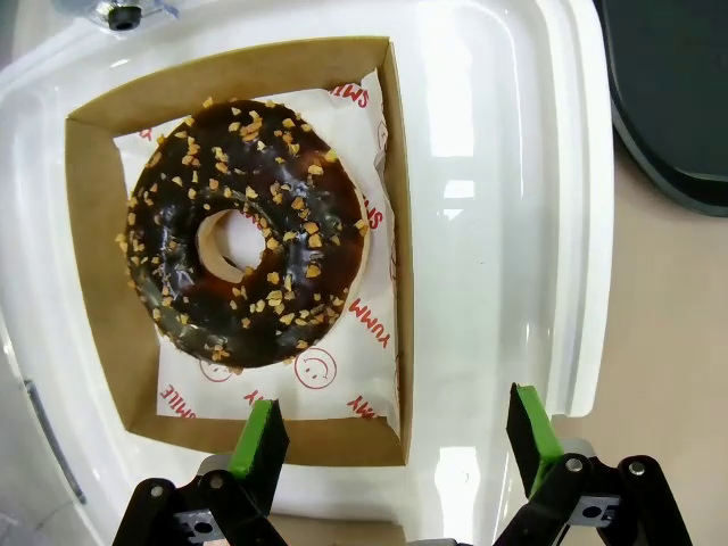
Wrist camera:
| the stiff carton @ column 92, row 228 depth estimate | 15 cm |
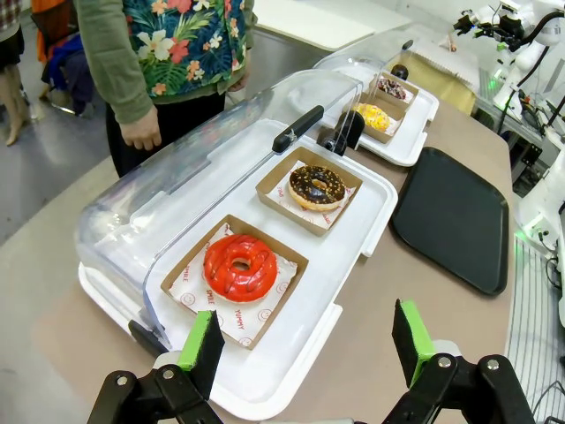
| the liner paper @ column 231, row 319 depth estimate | 38 cm |
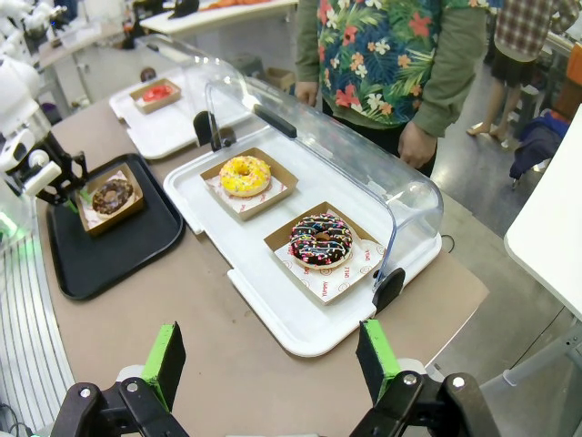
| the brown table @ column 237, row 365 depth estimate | 40 cm |
